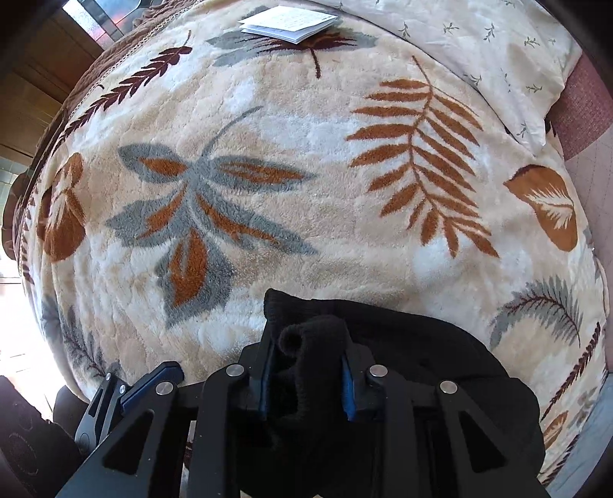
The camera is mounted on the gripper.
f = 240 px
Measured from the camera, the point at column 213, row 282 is fourteen centimetres away.
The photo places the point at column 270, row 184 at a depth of fourteen centimetres.
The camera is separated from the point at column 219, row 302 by fourteen centimetres.
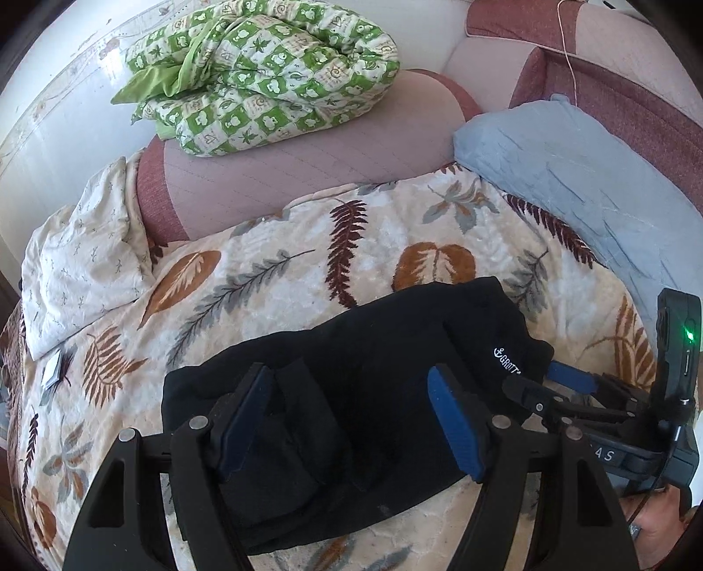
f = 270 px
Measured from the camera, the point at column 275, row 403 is eighteen centimetres away.
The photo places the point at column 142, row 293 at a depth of thirty-six centimetres.
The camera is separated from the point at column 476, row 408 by eight centimetres.
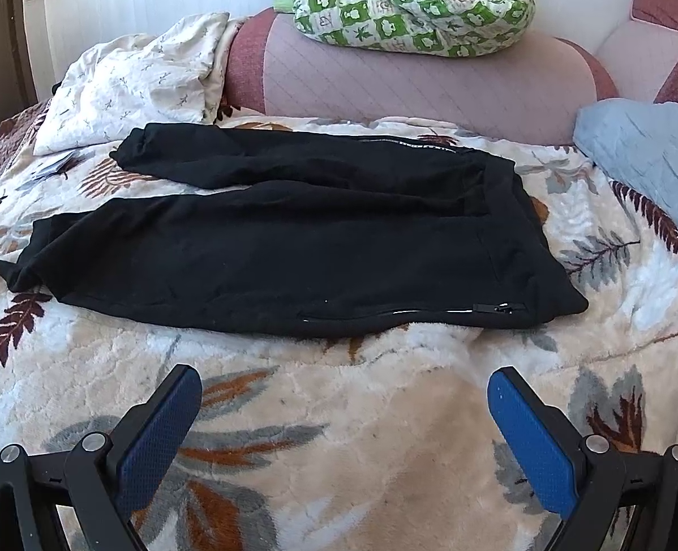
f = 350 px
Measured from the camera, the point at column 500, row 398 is ten centimetres away.
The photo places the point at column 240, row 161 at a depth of thirty-five centimetres.
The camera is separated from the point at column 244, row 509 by fourteen centimetres.
